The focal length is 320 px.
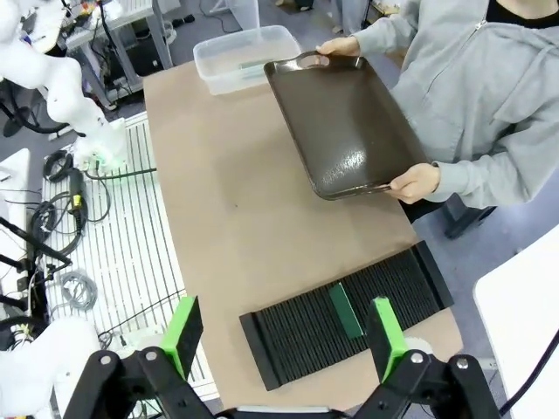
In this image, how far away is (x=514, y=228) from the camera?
1698mm

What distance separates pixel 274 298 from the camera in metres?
0.71

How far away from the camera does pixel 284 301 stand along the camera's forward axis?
68.8 cm

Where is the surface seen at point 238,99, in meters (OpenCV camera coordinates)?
(-0.132, -0.371, 0.939)

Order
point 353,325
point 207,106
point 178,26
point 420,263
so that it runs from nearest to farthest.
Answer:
point 353,325, point 420,263, point 207,106, point 178,26

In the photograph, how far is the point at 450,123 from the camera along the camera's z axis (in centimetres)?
60.8

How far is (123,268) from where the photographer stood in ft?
2.88

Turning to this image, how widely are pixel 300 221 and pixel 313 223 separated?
31 mm

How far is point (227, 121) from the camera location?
906 mm

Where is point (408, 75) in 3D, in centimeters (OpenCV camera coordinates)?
(31.6, -34.8, 66.9)

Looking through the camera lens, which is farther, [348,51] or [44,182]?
[44,182]

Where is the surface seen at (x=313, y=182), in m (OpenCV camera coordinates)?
(0.065, -0.066, 0.602)

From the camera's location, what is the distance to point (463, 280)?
5.200 ft

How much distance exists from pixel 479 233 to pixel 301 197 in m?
1.50

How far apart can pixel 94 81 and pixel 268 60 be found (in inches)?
60.15

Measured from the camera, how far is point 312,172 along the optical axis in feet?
2.05

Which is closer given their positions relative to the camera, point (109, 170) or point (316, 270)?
point (316, 270)

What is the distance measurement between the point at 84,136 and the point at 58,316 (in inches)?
23.83

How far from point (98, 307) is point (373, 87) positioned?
3.322 ft

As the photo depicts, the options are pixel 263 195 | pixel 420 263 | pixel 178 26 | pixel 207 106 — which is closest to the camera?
pixel 420 263

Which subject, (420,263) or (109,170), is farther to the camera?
(109,170)

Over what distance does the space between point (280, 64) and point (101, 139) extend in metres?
0.66

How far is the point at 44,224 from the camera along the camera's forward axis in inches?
35.55
